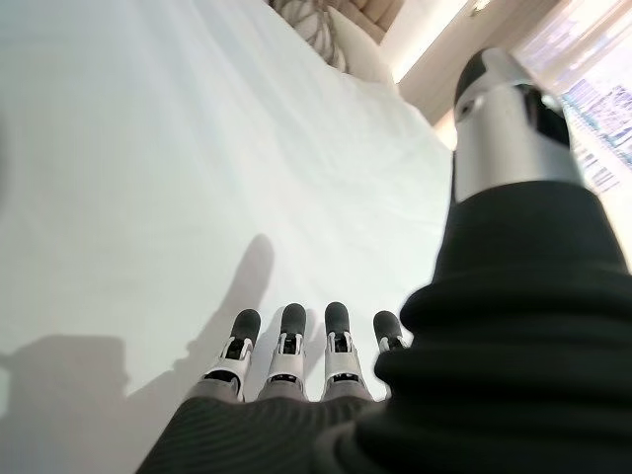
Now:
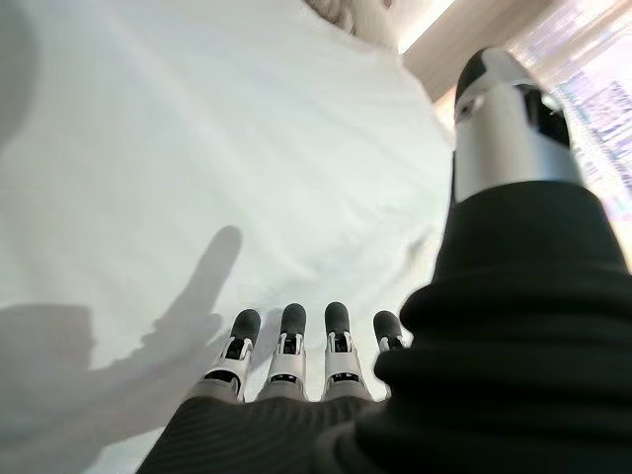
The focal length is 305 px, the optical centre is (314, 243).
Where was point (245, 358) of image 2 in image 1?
on the gripper
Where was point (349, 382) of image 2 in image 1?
on the gripper
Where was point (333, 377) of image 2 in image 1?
on the gripper
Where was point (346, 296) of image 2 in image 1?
hidden
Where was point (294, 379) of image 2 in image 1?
on the gripper
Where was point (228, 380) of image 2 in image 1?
on the gripper
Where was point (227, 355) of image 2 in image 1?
on the gripper
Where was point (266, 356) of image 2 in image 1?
hidden
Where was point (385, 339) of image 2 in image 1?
on the gripper
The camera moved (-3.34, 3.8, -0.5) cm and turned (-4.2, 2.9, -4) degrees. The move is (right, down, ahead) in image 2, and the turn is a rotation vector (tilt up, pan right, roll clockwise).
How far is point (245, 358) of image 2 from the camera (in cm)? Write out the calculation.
In image 1: it moves with the camera, so can't triangulate
Depth ≈ 11.8 cm
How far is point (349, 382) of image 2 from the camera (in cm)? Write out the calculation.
In image 1: it moves with the camera, so can't triangulate
Depth ≈ 10.6 cm
